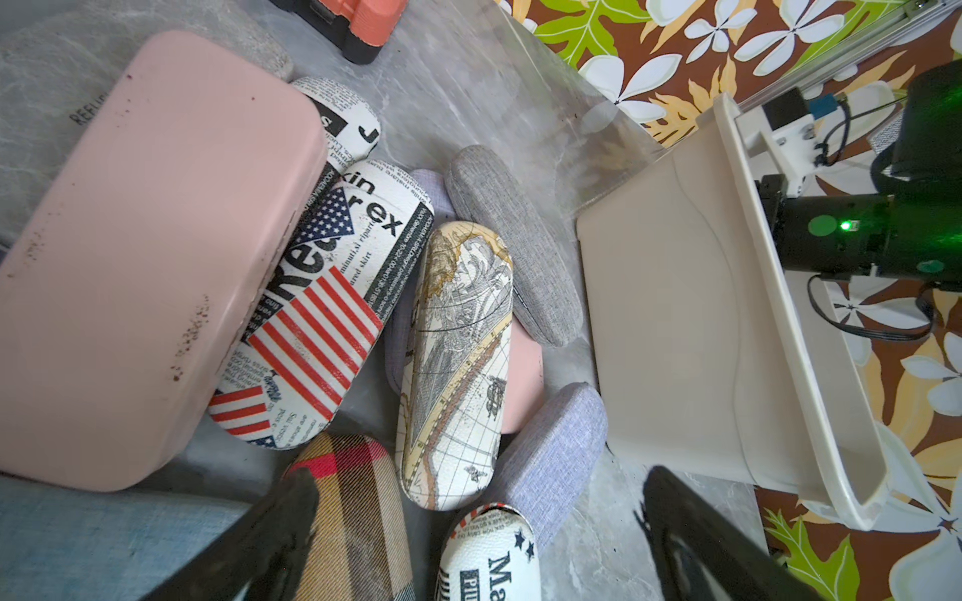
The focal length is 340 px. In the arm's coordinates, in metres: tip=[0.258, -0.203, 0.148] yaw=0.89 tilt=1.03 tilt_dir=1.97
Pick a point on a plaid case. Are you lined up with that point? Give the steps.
Plaid case: at (358, 560)
Going straight down, the gripper lands at: (352, 468)
Error right in the image ≈ 0.007 m
Error up in the image ≈ -0.037 m
Image right, in the arm's axes = (cos(yaw), sin(yaw)) = (cos(0.89), sin(0.89)) = (0.629, 0.777)
Image up, in the arm's axes = (-sin(yaw), cos(yaw)) = (-0.777, 0.629)
Move = error right × image right + error up × image up = 0.007 × (0.629, 0.777) + (-0.037) × (-0.777, 0.629) = (0.033, -0.018) m
New position = tip + move = (0.258, -0.203) + (0.033, -0.018) = (0.291, -0.221) m
Length of the move = √(0.033² + (-0.018)²) = 0.038 m
Lined up (within 0.02 m)? 0.038 ≥ 0.02, so no
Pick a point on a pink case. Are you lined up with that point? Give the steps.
Pink case: at (135, 270)
Going straight down, the gripper lands at: (352, 468)
Error right in the image ≈ -0.098 m
Error up in the image ≈ 0.066 m
Image right, in the arm's axes = (cos(yaw), sin(yaw)) = (cos(0.89), sin(0.89)) = (0.629, 0.777)
Image up, in the arm's axes = (-sin(yaw), cos(yaw)) = (-0.777, 0.629)
Move = error right × image right + error up × image up = -0.098 × (0.629, 0.777) + 0.066 × (-0.777, 0.629) = (-0.113, -0.035) m
New position = tip + move = (0.258, -0.203) + (-0.113, -0.035) = (0.145, -0.238) m
Length of the move = √((-0.113)² + (-0.035)²) = 0.118 m
Lined up (within 0.02 m)? 0.118 ≥ 0.02, so no
